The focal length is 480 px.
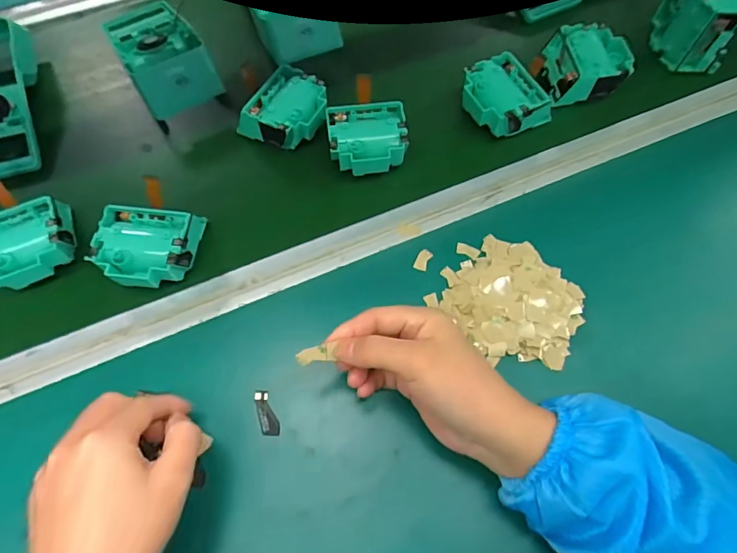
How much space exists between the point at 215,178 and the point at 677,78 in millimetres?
499

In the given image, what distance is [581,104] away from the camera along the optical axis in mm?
500

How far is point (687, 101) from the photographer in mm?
488

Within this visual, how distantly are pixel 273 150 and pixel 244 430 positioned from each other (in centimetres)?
27.2

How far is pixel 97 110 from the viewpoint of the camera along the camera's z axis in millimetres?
522

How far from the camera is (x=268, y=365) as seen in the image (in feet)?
1.274

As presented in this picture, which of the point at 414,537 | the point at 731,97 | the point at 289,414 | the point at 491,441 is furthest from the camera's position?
the point at 731,97

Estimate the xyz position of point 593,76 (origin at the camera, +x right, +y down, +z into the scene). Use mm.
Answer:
(224, -198, 473)

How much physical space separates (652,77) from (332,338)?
1.498ft

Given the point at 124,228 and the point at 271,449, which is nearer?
the point at 271,449

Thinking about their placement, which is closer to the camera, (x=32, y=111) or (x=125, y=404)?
(x=125, y=404)

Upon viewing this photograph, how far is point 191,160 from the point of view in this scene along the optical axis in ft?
1.601

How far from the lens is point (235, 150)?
0.488 m

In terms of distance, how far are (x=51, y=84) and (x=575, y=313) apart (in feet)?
1.944

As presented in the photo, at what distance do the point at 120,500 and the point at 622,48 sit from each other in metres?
0.572

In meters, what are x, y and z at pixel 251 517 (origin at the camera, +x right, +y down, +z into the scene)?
(-0.085, 0.176, 0.348)

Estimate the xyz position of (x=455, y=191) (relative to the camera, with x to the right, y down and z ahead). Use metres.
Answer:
(0.084, -0.081, 0.457)

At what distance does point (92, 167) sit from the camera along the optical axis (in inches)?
18.96

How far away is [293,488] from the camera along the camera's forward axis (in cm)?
35.3

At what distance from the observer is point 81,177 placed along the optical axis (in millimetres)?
475

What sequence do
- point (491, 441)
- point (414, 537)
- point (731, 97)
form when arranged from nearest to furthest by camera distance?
point (491, 441) → point (414, 537) → point (731, 97)

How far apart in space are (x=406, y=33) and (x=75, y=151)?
15.46 inches
